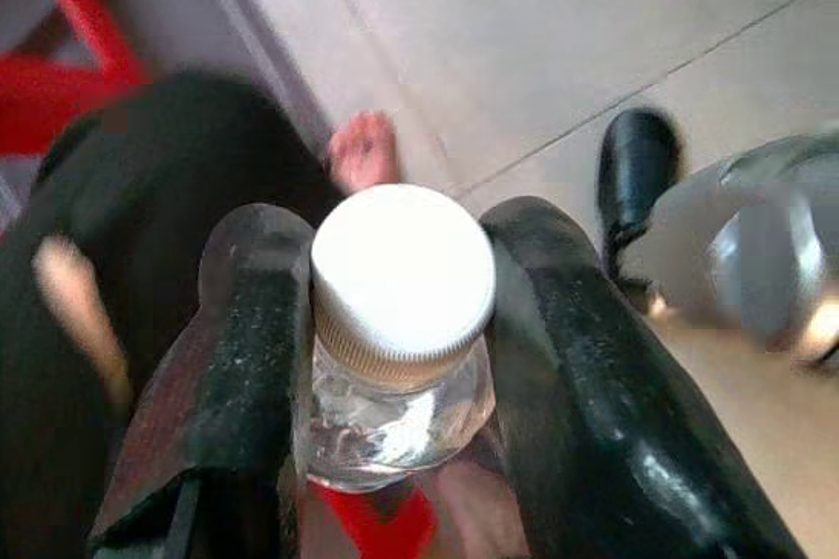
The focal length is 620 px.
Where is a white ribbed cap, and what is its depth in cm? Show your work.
Pixel: (401, 259)
Endpoints: (398, 186), (409, 388)
Size in the image = √((409 − 398)² + (388 − 186)²) = 202 px
Real size ≈ 3.0 cm
Depth = focal length × real size / size in the image = 620 × 3.0 / 202 = 9.2 cm
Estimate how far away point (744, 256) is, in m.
0.278
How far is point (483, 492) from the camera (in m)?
0.628
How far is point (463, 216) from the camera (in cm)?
9.2
